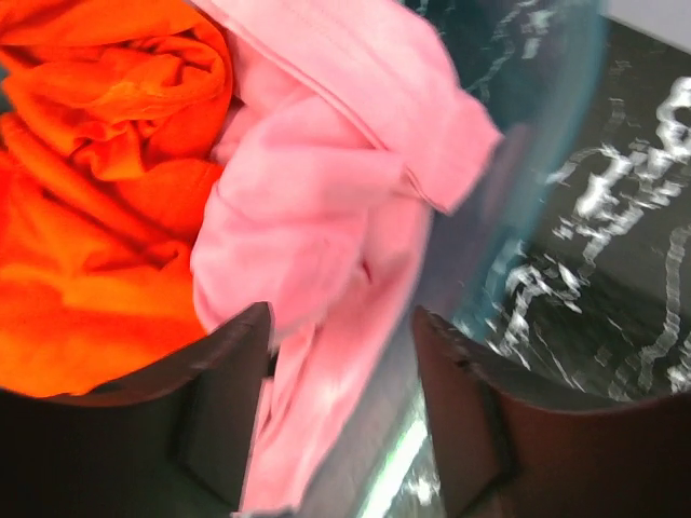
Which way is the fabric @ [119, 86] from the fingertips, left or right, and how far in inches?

left 3.3 in

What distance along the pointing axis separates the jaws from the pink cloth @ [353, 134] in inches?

2.5 in

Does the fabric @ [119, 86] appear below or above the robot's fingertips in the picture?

above

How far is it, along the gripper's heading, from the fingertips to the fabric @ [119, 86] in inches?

2.8 in

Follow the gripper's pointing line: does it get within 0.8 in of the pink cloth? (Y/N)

N

